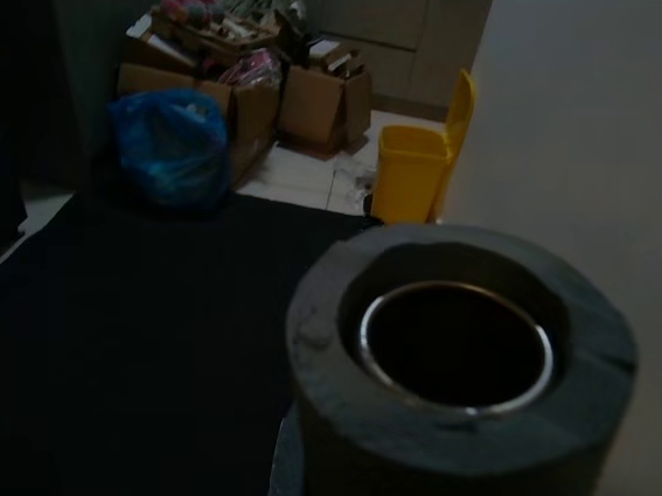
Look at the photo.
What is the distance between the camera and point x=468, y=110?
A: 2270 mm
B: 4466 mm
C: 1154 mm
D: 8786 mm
C: 1154 mm
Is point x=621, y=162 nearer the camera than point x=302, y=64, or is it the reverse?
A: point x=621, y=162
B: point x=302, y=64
A: point x=621, y=162
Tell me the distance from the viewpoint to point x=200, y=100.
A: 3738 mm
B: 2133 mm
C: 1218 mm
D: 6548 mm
C: 1218 mm
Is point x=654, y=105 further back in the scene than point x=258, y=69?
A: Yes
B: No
B: No
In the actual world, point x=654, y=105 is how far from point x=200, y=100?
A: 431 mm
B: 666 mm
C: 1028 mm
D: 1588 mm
C: 1028 mm
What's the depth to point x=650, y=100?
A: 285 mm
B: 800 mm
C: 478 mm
C: 478 mm
